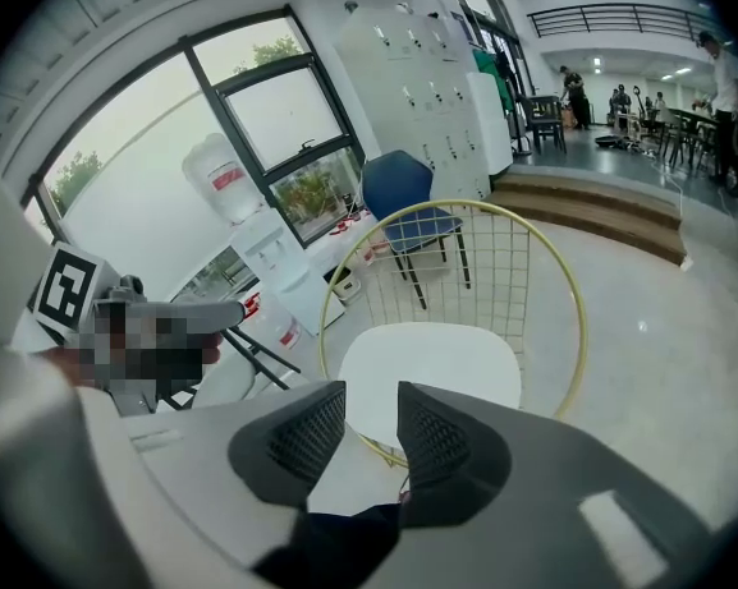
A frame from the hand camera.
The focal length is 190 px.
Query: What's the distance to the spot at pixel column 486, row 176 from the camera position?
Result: 5 feet
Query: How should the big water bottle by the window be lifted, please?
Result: Upright, with both hands.
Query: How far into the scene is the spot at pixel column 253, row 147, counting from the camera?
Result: 4 feet
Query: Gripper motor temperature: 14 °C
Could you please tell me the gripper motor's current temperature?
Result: The gripper motor's temperature is 14 °C.
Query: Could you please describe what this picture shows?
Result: A gripper is held in front of a round gold wire-framed chair with a white seat, in a bright room with large windows, more chairs and a few people in the background.
